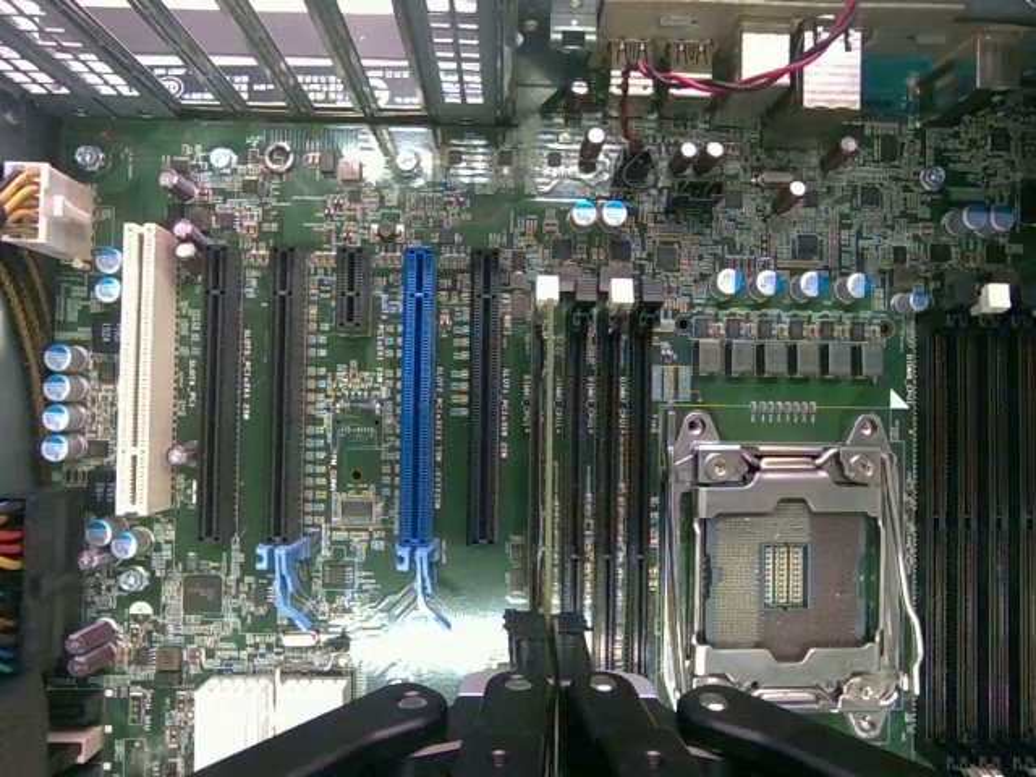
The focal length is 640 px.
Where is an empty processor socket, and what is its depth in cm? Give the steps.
Pixel: (785, 568)
Edge pixels: (785, 501), (785, 659)
Span in pixels = 659 - 501 = 158 px
Real span: about 5.0 cm
Distance from the camera = focal length * real span / span in pixels = 640 * 5.0 / 158 = 20.3 cm
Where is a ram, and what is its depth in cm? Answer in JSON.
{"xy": [549, 463], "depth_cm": 19.7}
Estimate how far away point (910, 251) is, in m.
0.208
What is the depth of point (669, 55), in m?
0.190
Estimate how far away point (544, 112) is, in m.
0.206
